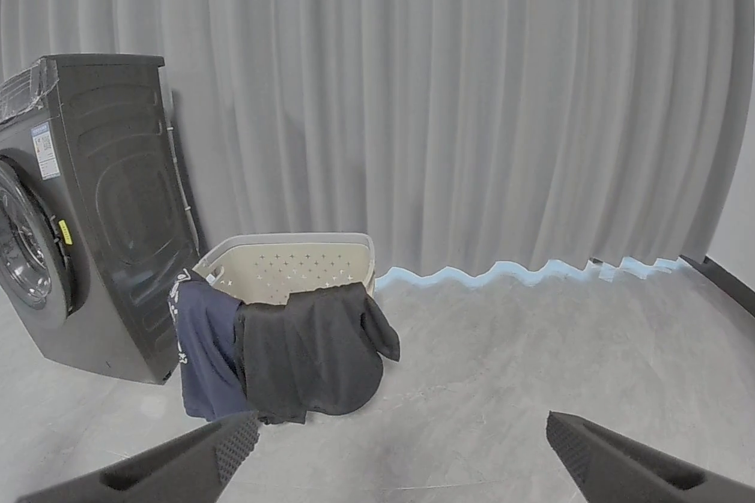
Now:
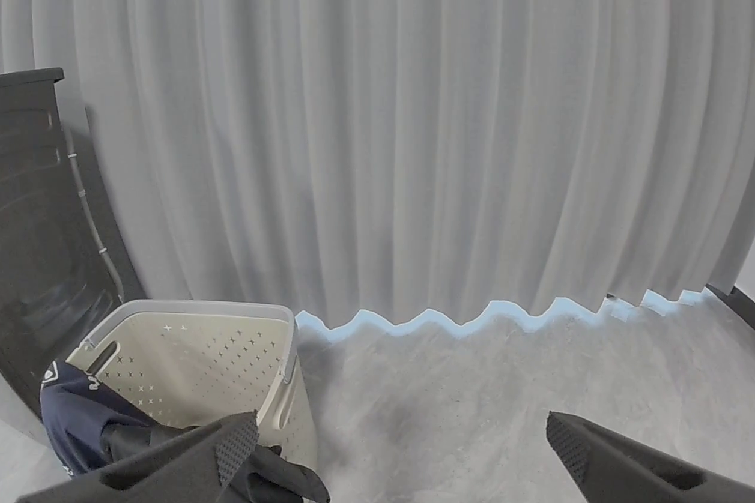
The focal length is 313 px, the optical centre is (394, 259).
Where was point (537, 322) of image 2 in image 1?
[535, 278]
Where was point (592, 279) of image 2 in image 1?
[578, 243]
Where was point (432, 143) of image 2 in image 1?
[453, 132]
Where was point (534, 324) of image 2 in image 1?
[533, 279]
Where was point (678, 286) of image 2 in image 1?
[653, 253]
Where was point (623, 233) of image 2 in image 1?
[600, 204]
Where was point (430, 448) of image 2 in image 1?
[456, 356]
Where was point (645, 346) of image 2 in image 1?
[624, 297]
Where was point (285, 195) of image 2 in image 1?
[340, 170]
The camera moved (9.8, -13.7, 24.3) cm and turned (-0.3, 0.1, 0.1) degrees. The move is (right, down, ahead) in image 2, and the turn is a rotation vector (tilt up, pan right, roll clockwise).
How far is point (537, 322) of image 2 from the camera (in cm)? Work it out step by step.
Same point in image 1: (535, 278)
Lens distortion: too large to triangulate
Depth ≈ 96.9 cm
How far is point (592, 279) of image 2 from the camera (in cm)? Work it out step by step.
Same point in image 1: (578, 243)
Lens distortion: too large to triangulate
Depth ≈ 91.2 cm
